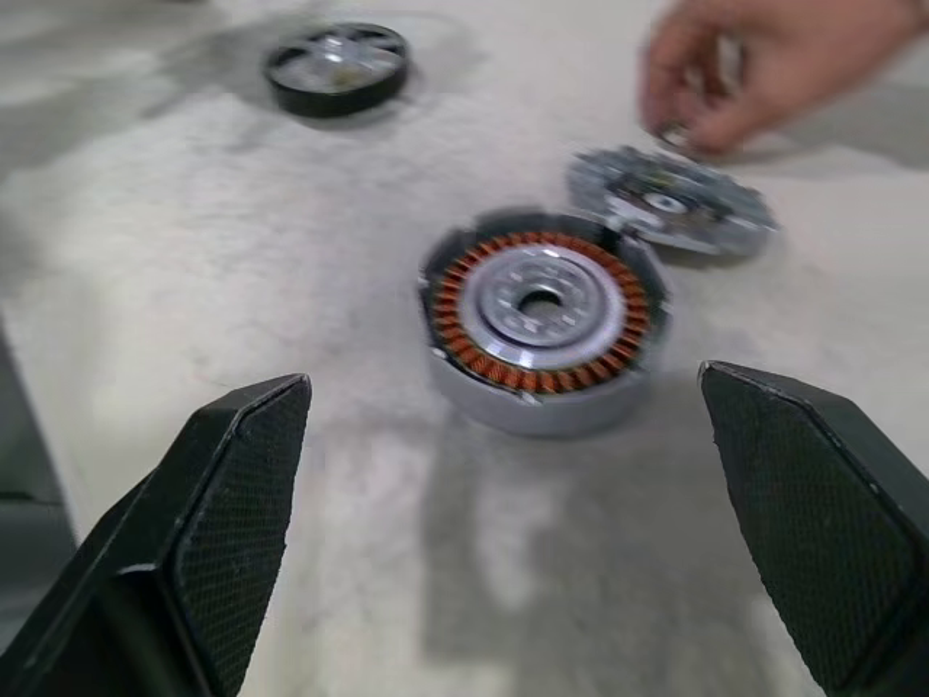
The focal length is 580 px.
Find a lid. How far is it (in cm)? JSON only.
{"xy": [672, 199], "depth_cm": 23.8}
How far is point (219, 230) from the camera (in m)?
0.28
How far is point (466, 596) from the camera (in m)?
0.17
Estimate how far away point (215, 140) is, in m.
0.33
